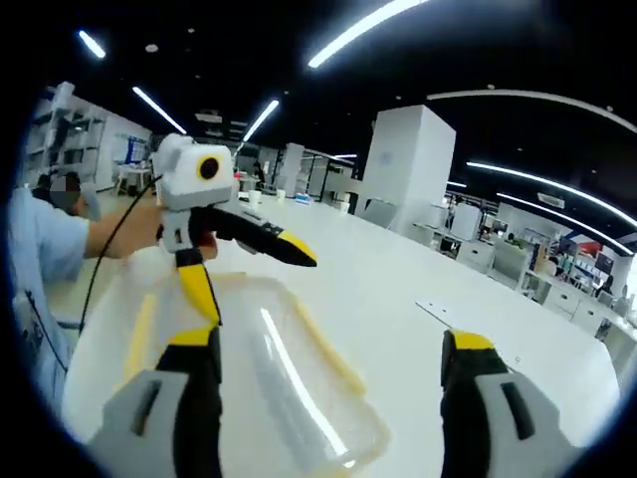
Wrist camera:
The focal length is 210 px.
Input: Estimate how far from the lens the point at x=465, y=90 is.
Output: About 187.0 centimetres.
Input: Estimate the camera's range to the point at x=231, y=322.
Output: About 23.6 centimetres.
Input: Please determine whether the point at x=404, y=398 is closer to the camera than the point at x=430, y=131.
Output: Yes.
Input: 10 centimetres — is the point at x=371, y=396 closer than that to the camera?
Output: No.
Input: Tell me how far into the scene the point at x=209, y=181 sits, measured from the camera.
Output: About 17.5 centimetres.
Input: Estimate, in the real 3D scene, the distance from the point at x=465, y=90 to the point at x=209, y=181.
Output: About 329.5 centimetres.
